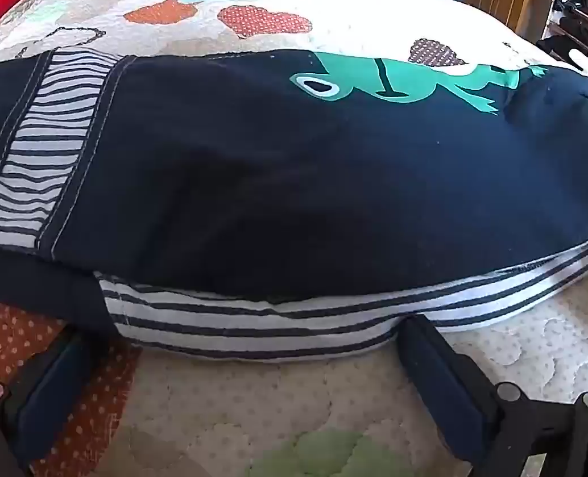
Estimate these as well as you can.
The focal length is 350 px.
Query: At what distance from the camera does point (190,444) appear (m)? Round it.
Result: Roughly 0.08 m.
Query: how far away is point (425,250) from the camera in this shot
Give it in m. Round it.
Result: Somewhere near 0.12 m.
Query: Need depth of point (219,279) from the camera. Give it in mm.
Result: About 99 mm from the camera.
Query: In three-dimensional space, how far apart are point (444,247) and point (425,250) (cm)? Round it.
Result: 1 cm or so.
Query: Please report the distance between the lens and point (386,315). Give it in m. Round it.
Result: It's about 0.11 m away.
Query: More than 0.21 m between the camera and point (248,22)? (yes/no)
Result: Yes.
